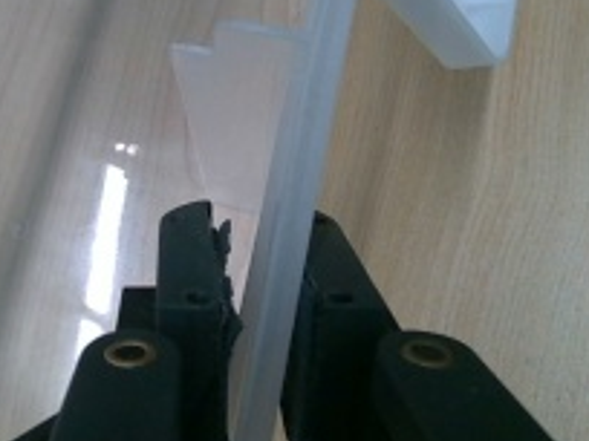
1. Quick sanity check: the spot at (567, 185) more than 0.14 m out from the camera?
yes
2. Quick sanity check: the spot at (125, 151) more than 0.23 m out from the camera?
no
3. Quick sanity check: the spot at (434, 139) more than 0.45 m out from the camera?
no
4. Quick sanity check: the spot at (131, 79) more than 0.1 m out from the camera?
yes
